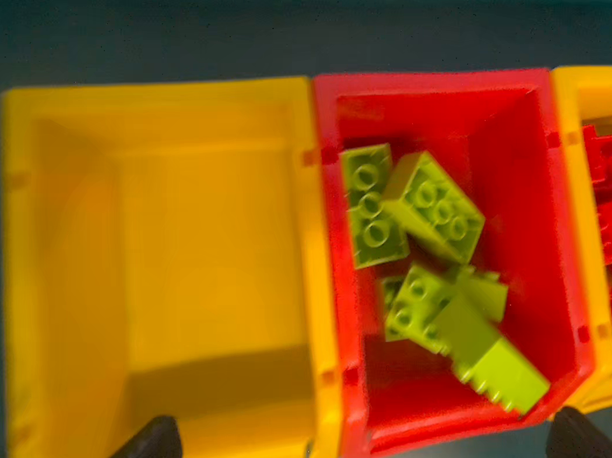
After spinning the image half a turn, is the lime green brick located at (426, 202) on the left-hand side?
Yes.
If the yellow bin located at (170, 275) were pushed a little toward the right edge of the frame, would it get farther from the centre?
No.
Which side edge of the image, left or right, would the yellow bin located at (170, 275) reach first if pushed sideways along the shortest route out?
Left.
